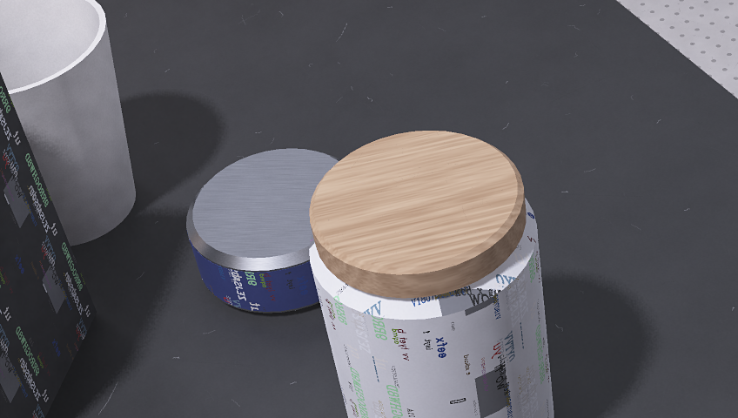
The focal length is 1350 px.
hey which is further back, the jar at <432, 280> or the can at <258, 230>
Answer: can
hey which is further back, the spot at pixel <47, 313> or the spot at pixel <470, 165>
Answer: spot at pixel <47, 313>
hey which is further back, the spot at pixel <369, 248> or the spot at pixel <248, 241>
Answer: spot at pixel <248, 241>
